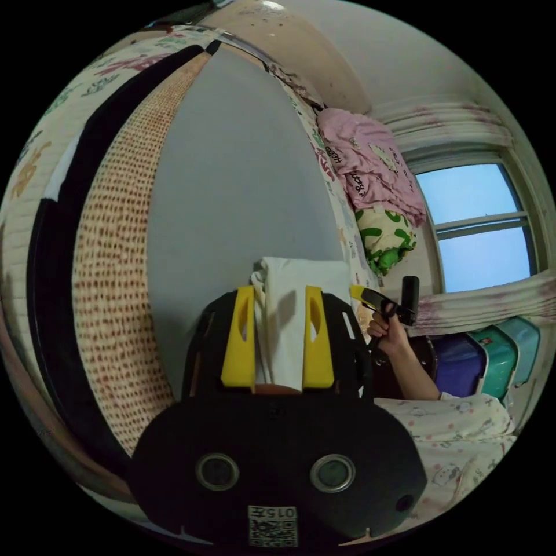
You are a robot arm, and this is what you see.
Prompt: Which has the larger depth value, the spot at pixel (208, 157) or the spot at pixel (161, 223)?
Response: The spot at pixel (208, 157)

Prompt: Which has the larger depth value, the spot at pixel (360, 239) or the spot at pixel (205, 202)?
Response: The spot at pixel (360, 239)

Prompt: Which has the larger depth value, the spot at pixel (175, 256) or the spot at pixel (358, 146)?
Response: The spot at pixel (358, 146)

Prompt: What depth would a depth sensor at the camera report for the spot at pixel (191, 171), in centimetres?
Response: 19.3 centimetres

